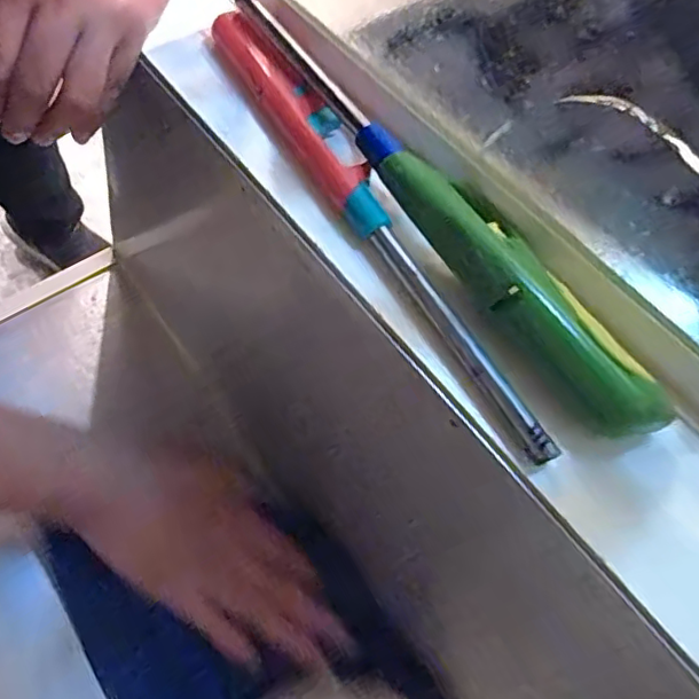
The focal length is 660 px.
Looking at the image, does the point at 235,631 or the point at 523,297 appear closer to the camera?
the point at 523,297

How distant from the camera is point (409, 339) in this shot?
286mm

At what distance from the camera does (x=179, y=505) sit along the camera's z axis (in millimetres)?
479

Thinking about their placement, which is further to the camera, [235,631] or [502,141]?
[235,631]

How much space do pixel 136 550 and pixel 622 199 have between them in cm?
36.2

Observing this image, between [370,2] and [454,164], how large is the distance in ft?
0.281

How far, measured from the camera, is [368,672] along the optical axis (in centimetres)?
46.2

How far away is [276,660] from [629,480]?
27.5 centimetres

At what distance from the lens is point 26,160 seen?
89.6 cm

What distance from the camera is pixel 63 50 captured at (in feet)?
0.942

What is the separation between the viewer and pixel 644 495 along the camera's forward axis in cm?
28.0

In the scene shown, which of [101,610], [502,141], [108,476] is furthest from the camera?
[108,476]

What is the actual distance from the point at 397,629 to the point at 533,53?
1.179ft

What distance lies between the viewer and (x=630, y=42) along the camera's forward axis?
239 millimetres

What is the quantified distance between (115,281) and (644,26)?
43.7 centimetres

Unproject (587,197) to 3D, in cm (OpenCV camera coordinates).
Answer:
(8.8, -6.1, 28.3)

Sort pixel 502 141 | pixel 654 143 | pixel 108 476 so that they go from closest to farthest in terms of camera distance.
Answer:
pixel 654 143, pixel 502 141, pixel 108 476

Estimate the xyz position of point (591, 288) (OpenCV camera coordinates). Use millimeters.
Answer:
(93, -27, 299)

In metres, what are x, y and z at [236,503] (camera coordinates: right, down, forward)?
(-0.087, 0.110, 0.488)

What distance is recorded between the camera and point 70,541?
1.419ft

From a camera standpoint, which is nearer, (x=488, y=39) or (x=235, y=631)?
(x=488, y=39)

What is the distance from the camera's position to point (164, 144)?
487 millimetres

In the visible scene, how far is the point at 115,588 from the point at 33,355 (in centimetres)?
20.0
